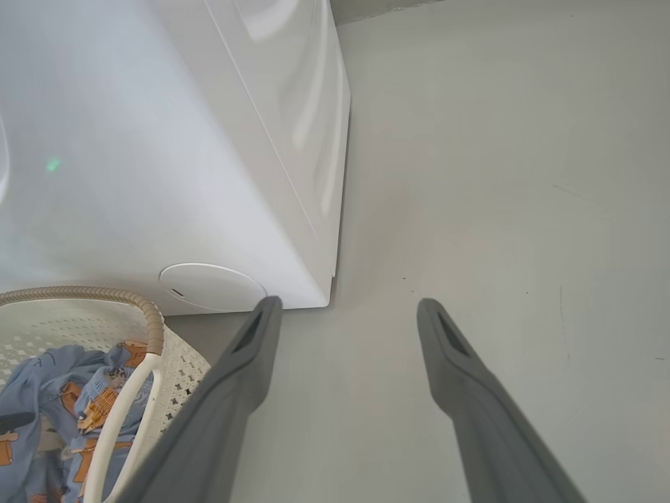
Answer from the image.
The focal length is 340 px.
Comparing pixel 476,73 and the round white cover @ 213,286, the more distant object is pixel 476,73.
The distance separating pixel 476,73 and the round white cover @ 213,286 is roughly 0.545 metres.
The estimated depth of pixel 389,270 from the camera is 0.405 metres.
